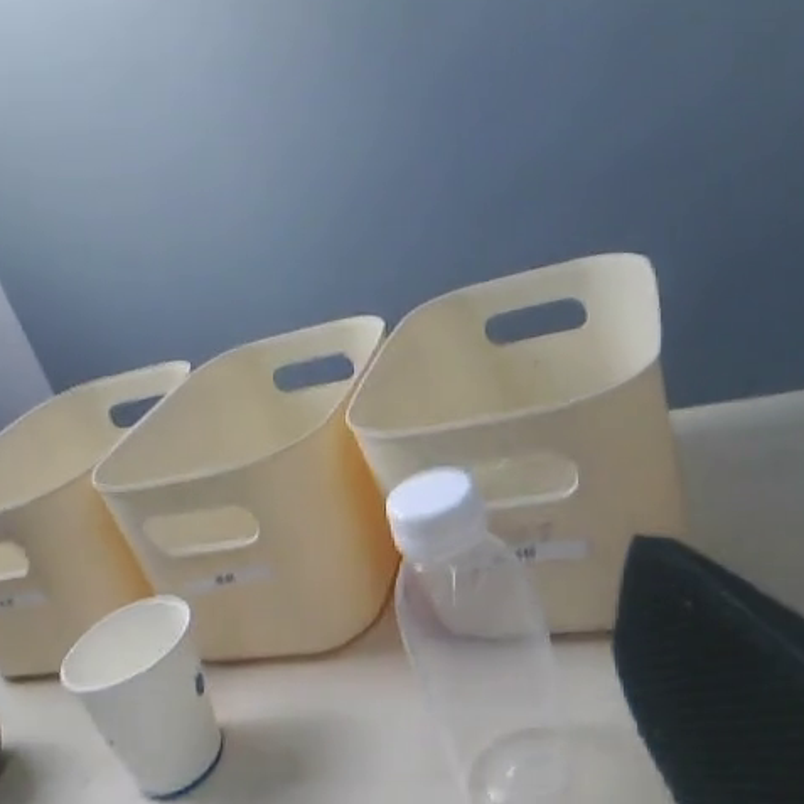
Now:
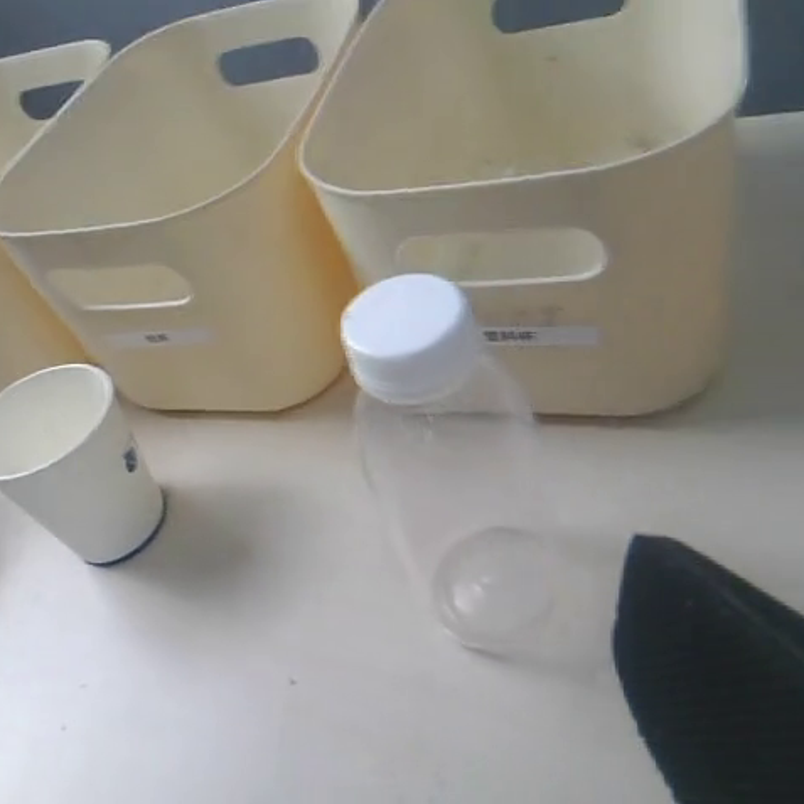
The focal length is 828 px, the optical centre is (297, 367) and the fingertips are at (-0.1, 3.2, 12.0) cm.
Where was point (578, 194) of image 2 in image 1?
[554, 426]
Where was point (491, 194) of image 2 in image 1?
[489, 429]
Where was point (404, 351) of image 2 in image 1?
[431, 510]
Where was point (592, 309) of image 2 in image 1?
[575, 523]
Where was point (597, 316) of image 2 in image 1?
[580, 529]
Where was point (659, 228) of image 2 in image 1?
[616, 450]
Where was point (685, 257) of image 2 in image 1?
[641, 476]
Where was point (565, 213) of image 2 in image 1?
[545, 442]
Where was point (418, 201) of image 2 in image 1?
[436, 437]
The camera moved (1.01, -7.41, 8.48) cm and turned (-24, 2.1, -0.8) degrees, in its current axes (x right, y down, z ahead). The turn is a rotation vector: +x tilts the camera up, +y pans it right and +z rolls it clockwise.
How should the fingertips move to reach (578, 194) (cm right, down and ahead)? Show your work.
In image 1: (554, 426)
Lens distortion: small
Without the rotation = (554, 426) rotated by (24, -2.1, 0.8) degrees = (537, 72)
Parallax in y = 72 - 194 = -122 px
Pixels from centre = 72 - 367 = -295 px
Depth = (focal length × move down - pixels from centre × move ahead) / parallax = (828 × (-7.41) - (-295) × 8.48) / (-122) = (-6135.48 - (-2501.6)) / (-122) = -3633.88 / (-122) = 29.8 cm
Right of the camera = (x - centre x) × depth / focal length = (578 - 297) × 29.8 / 828 = 10.1 cm
Down from the camera = (y - centre y) × depth / focal length = (194 - 367) × 29.8 / 828 = -6.2 cm
Offset = (right, down, depth) - fingertips = (10.1, -6.2, 29.8) - (-0.1, 3.2, 12.0) = (10.2, -9.4, 17.8) cm
Would closing now pinch that exact spot? no
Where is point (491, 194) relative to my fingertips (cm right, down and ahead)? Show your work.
In image 1: (489, 429)
Lens distortion: small
Without the rotation = (489, 429) rotated by (24, -2.1, 0.8) degrees = (469, 74)
Parallax in y = 74 - 194 = -120 px
Pixels from centre = 74 - 367 = -293 px
Depth = (focal length × move down - pixels from centre × move ahead) / parallax = (828 × (-7.41) - (-293) × 8.48) / (-120) = (-6135.48 - (-2484.64)) / (-120) = -3650.84 / (-120) = 30.4 cm
Right of the camera = (x - centre x) × depth / focal length = (491 - 297) × 30.4 / 828 = 7.1 cm
Down from the camera = (y - centre y) × depth / focal length = (194 - 367) × 30.4 / 828 = -6.4 cm
Offset = (right, down, depth) - fingertips = (7.1, -6.4, 30.4) - (-0.1, 3.2, 12.0) = (7.2, -9.6, 18.4) cm
Would closing now pinch that exact spot? no
